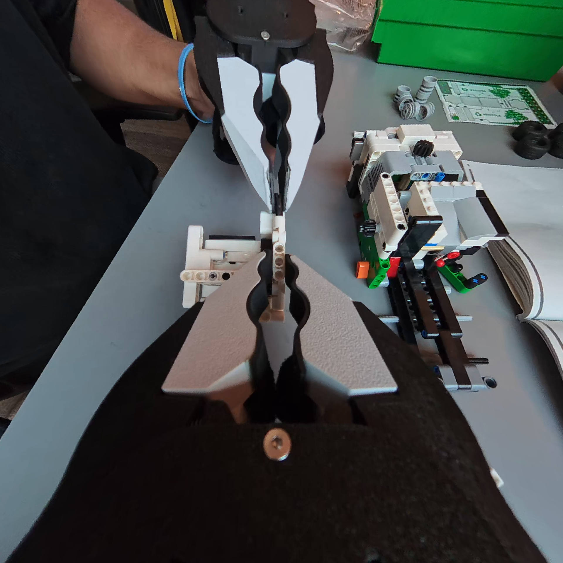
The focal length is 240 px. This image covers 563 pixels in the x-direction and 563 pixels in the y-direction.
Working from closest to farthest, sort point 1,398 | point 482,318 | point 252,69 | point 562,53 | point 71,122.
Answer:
point 252,69 → point 482,318 → point 71,122 → point 1,398 → point 562,53

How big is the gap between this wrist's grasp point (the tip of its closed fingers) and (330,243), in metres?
0.09

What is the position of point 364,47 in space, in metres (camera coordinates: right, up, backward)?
(0.149, 0.418, -0.422)

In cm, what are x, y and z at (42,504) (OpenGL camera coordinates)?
(-13.4, -12.5, -13.3)

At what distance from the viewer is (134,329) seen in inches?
7.10

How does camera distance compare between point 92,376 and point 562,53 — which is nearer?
point 92,376

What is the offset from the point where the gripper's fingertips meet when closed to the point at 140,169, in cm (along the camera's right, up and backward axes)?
(-21.9, 16.0, -21.7)

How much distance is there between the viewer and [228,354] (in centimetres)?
7.4

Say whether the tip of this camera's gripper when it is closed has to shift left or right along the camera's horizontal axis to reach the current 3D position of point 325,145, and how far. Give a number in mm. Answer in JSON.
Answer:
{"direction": "right", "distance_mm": 55}

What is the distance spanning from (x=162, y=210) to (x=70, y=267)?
0.11m

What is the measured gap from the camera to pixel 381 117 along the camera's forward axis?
1.052ft

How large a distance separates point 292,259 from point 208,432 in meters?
0.09

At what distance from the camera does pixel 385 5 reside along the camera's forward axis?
333mm

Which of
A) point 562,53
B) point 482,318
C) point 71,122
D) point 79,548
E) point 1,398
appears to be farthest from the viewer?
point 562,53

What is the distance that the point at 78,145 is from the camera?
9.71 inches

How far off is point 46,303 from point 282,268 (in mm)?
247

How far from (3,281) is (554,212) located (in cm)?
50.7

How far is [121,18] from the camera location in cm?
28.0

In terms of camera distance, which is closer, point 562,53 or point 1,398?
point 1,398

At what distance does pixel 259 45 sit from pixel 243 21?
16mm

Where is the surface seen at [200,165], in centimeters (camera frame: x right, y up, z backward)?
(-9.2, 13.2, -26.9)

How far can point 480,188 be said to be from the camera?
169 mm

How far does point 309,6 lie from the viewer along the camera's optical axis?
162mm

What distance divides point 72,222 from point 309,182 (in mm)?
249

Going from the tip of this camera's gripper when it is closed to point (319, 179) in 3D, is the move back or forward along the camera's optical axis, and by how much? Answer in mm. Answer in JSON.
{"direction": "forward", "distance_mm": 109}

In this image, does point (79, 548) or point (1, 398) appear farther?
point (1, 398)

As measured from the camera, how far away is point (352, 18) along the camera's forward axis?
0.39 m
